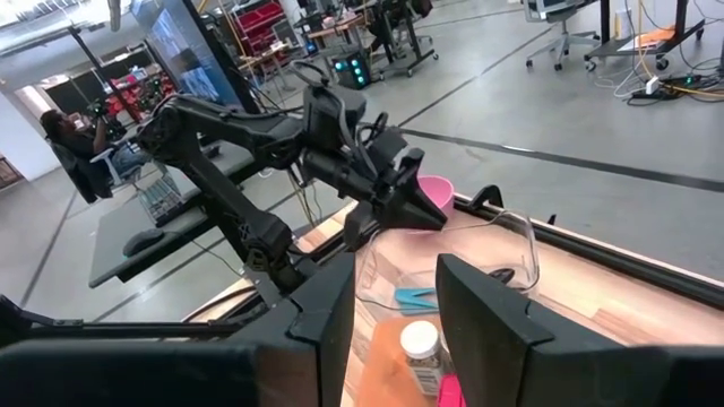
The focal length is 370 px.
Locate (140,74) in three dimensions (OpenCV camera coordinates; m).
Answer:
(-2.671, -1.578, 4.416)

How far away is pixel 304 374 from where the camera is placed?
5.2 cm

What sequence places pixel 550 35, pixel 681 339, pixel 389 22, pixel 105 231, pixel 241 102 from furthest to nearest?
pixel 389 22 → pixel 550 35 → pixel 105 231 → pixel 241 102 → pixel 681 339

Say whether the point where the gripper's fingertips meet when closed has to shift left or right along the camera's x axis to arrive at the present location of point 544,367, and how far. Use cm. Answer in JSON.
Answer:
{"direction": "right", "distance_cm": 1.7}

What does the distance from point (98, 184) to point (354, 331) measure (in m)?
4.285

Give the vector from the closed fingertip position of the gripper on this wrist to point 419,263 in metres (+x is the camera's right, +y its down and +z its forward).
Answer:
(0.098, 0.094, 0.591)

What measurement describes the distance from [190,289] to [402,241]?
240.6 centimetres

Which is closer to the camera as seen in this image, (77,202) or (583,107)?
(583,107)

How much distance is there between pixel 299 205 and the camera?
3168 millimetres

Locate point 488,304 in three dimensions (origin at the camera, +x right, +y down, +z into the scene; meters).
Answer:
(0.025, 0.020, 0.073)

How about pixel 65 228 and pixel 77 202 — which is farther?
pixel 77 202

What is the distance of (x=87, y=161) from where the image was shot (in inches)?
146.96

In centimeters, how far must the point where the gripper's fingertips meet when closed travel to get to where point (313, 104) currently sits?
37.8

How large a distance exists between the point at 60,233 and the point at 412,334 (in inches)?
217.57

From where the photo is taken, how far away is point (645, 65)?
8.951 feet

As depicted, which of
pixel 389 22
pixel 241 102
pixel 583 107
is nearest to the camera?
pixel 241 102

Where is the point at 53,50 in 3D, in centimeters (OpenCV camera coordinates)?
(-372.2, -186.4, 441.4)

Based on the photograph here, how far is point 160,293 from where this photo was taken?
2.790 metres

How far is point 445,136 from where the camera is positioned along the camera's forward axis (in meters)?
3.162

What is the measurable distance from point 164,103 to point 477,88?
367.5 centimetres

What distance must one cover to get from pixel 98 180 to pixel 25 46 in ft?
6.690

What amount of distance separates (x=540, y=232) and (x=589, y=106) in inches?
102.43

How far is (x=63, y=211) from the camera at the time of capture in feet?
15.558

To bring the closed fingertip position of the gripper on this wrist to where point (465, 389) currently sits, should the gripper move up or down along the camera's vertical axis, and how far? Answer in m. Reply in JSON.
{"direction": "down", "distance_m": 0.024}

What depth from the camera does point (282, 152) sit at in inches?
19.60

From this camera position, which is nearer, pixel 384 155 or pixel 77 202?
pixel 384 155

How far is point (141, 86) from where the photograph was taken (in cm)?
437.7
